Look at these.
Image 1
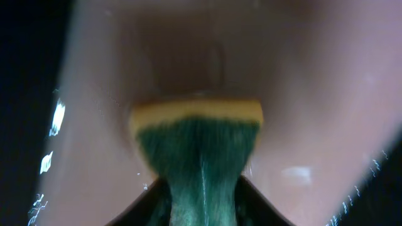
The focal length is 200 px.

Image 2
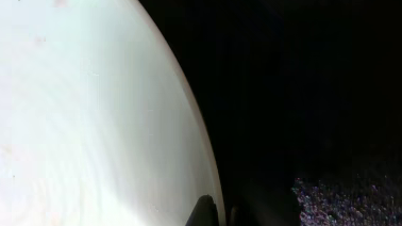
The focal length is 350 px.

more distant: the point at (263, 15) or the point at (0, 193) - The point at (0, 193).
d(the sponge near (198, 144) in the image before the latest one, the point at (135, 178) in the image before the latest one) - 3.7 centimetres.
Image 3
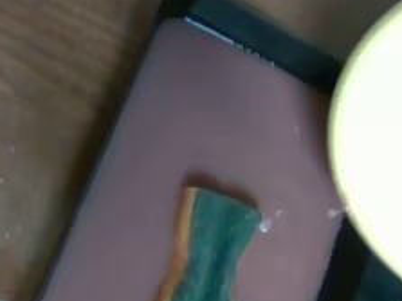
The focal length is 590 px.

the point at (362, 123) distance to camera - 31.1 centimetres.
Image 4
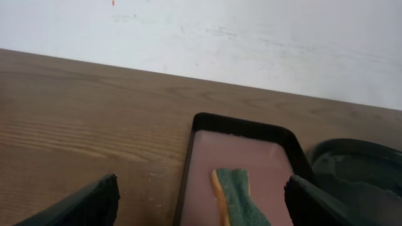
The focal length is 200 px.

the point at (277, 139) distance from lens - 39.1 centimetres.
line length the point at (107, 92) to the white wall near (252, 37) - 39.7 centimetres.
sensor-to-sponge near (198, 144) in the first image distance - 8.8 centimetres.
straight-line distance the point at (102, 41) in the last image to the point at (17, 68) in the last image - 20.5 centimetres.
